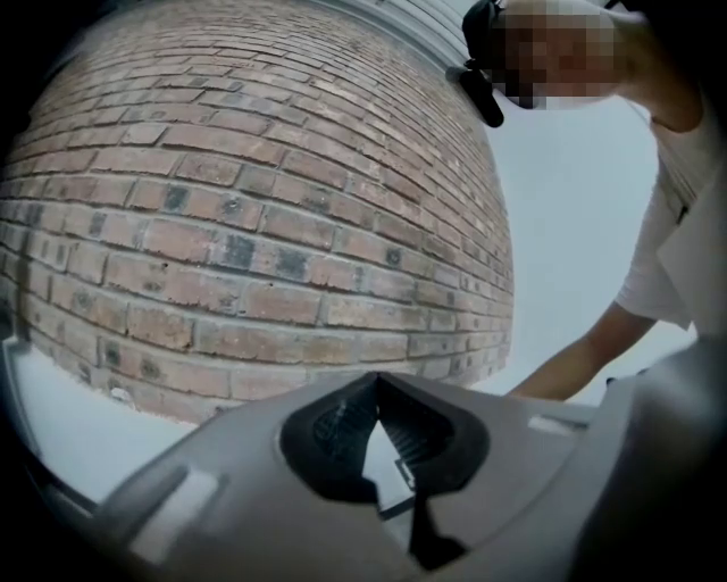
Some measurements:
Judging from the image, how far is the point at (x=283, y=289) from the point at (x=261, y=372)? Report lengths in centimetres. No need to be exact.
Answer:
Approx. 12 centimeters
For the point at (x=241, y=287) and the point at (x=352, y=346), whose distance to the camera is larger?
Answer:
The point at (x=352, y=346)
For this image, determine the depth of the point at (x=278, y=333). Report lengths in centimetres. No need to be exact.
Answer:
Approx. 22 centimeters
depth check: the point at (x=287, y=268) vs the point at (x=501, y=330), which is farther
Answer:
The point at (x=501, y=330)
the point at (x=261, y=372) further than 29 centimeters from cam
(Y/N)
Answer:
N
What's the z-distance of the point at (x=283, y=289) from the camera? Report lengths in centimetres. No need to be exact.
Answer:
Approx. 22 centimeters
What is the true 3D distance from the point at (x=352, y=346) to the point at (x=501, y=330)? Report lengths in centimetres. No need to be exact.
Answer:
Approx. 66 centimeters
